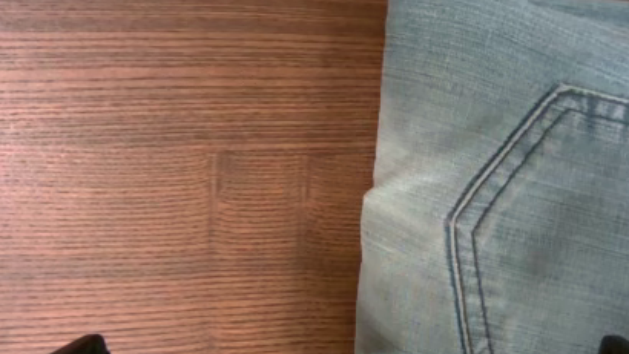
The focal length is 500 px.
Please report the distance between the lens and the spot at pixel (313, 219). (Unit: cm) 20.9
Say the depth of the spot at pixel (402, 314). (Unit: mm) 191
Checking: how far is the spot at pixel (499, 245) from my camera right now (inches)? 7.0
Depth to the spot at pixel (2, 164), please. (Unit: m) 0.192
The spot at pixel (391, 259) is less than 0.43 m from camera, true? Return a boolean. True
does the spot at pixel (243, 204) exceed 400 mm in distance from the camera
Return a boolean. False
